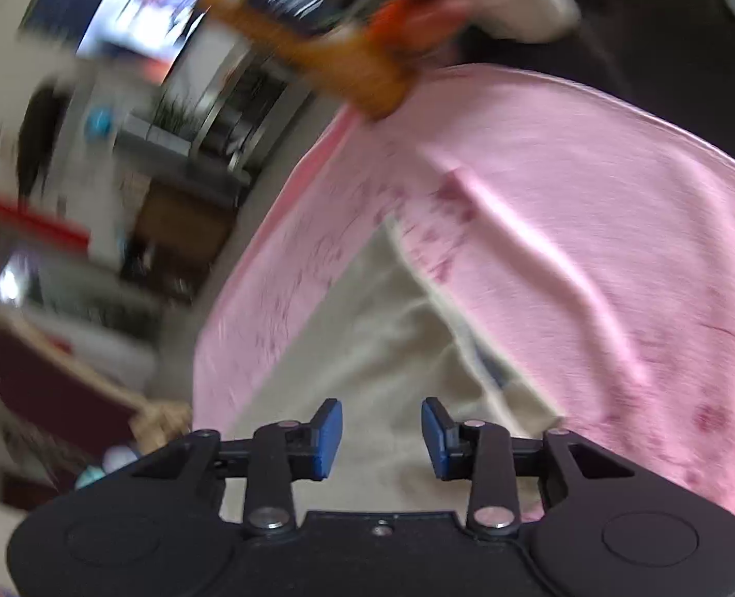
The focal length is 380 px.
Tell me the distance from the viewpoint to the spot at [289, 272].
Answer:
About 46.2 cm
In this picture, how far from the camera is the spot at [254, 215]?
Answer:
About 212.0 cm
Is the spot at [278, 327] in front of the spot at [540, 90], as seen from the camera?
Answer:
No
